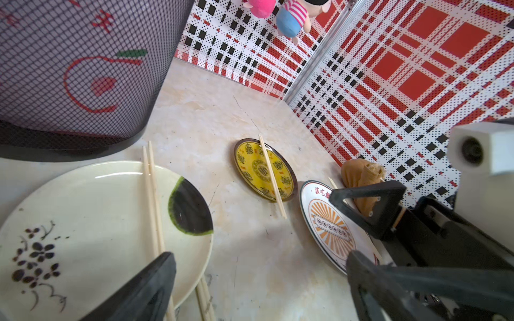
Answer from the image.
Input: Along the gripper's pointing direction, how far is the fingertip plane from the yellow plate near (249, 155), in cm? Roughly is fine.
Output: ~27 centimetres.
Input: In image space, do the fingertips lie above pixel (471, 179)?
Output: No.
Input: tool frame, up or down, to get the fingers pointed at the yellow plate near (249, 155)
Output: Down.
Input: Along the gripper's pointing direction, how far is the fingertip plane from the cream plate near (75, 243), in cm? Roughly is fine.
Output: ~4 centimetres.
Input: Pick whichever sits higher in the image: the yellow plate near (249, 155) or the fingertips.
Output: The yellow plate near (249, 155).
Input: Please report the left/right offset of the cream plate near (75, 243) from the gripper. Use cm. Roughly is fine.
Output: 15 centimetres to the left.
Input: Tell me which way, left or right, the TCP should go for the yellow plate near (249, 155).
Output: Left.
